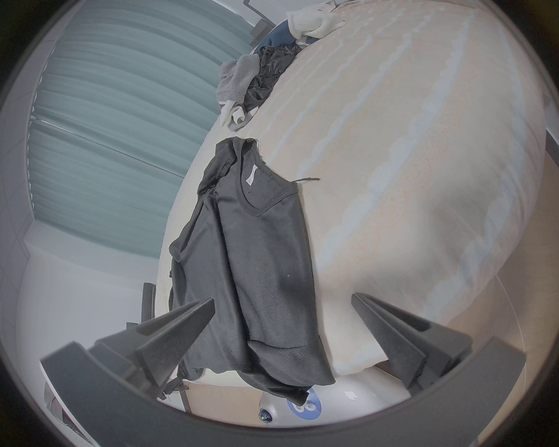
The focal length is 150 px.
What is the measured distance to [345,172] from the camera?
11.7cm

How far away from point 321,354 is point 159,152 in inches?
75.03

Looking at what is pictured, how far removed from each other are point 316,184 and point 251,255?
0.337ft

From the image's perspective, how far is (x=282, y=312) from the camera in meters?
0.113

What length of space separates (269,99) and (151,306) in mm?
2746

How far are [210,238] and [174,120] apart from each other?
1.579 meters

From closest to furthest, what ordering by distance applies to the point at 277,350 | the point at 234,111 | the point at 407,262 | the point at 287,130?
the point at 407,262 → the point at 277,350 → the point at 287,130 → the point at 234,111

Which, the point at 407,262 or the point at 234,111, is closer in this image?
the point at 407,262

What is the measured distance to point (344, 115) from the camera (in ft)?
0.428

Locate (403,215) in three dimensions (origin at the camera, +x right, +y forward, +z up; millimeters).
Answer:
(79, 78, 5)

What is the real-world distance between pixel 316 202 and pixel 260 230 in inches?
2.71

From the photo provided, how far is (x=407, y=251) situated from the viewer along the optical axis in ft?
0.238

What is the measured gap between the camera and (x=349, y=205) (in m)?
0.107

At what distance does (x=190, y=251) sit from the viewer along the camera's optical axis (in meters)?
0.351

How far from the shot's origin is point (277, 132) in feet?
0.712

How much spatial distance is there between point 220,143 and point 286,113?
193mm

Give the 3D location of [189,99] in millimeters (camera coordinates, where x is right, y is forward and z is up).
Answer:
(-833, 1021, 1152)

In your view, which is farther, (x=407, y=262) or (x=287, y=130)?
(x=287, y=130)

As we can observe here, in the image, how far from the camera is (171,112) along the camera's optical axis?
1025 mm

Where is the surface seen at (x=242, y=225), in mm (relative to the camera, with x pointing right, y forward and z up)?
(-49, 201, -2)

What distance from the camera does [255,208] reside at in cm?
19.0

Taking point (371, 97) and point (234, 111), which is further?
point (234, 111)

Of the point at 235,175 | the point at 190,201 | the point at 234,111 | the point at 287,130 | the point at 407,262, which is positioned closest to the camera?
the point at 407,262
